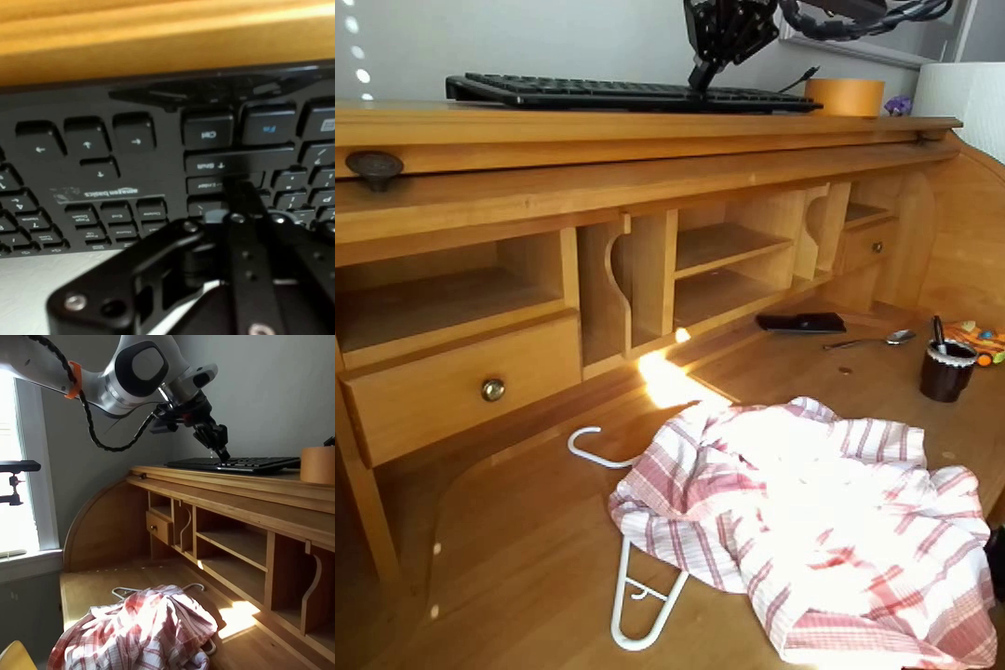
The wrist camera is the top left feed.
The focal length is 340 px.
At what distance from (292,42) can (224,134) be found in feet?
0.135

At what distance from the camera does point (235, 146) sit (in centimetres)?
14.6

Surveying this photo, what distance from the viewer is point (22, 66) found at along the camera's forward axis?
0.125 meters

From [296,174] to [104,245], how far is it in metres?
0.121

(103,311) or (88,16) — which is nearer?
(103,311)

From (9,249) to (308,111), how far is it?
190 millimetres

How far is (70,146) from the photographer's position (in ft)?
0.451

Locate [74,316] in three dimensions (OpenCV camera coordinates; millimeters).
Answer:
(-22, 35, 81)

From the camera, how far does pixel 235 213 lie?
0.131m

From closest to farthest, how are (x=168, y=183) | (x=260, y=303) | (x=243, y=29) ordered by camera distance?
(x=260, y=303) < (x=243, y=29) < (x=168, y=183)

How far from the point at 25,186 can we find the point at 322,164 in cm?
14.0

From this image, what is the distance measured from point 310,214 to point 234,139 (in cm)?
8.5

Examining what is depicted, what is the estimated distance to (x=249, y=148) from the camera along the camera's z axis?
146 millimetres

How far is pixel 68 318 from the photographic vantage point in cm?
8.0

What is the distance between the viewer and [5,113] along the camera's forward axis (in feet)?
0.421

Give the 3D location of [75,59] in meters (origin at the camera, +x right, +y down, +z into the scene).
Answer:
(-0.033, -0.039, 0.124)

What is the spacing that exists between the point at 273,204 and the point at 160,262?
0.105 m

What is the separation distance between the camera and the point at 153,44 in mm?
119

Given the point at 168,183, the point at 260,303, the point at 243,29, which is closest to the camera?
the point at 260,303

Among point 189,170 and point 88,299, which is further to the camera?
point 189,170

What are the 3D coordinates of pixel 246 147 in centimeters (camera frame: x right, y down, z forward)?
(3.4, -0.9, 14.6)

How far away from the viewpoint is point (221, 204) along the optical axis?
0.582ft

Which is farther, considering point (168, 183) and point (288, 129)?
point (168, 183)
